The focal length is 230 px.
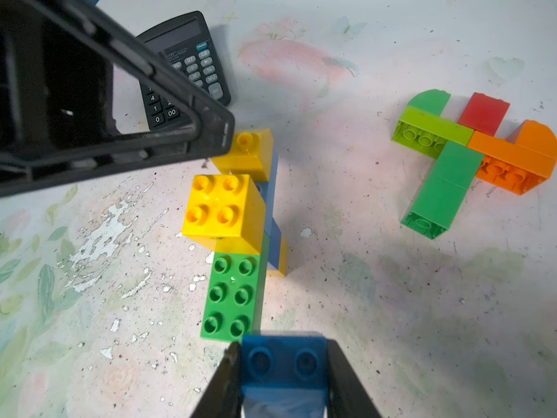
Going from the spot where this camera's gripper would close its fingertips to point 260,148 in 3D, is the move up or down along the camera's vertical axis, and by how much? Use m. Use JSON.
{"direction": "up", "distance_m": 0.088}

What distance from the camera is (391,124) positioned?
27.9cm

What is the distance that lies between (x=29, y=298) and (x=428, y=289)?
44.5cm

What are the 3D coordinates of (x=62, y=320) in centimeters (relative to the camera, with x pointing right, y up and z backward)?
(-24.6, -11.9, -26.3)

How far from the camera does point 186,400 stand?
0.212m

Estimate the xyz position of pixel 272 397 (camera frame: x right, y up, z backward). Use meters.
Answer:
(-0.002, -0.062, -0.081)

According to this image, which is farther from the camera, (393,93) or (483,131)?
(393,93)

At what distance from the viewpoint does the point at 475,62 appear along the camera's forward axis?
0.289 metres

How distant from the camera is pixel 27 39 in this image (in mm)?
69

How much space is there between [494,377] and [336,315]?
12.5cm

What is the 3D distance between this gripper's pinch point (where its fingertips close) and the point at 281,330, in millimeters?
136

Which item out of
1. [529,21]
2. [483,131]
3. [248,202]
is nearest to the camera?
[248,202]

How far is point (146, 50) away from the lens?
0.079 metres

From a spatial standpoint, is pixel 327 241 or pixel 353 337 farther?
pixel 327 241

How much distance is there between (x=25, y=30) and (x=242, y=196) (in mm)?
85

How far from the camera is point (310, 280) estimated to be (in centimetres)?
23.0

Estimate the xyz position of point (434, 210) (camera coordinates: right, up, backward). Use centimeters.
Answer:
(13.4, -0.2, -20.2)

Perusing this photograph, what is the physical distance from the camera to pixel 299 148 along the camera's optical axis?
0.951 ft

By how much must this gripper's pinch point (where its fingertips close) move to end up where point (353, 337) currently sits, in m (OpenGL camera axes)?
(0.067, -0.053, -0.112)

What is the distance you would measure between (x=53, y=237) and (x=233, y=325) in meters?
0.327

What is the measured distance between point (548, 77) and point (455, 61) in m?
0.093

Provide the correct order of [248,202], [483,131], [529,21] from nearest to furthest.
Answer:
1. [248,202]
2. [483,131]
3. [529,21]

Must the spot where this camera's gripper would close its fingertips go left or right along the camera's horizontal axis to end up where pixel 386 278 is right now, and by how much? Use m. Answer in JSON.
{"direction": "right", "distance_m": 0.101}

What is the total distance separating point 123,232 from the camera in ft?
0.957

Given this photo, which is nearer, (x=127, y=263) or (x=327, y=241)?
(x=327, y=241)

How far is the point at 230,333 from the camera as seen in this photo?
12.8cm

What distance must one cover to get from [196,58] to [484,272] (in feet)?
1.372
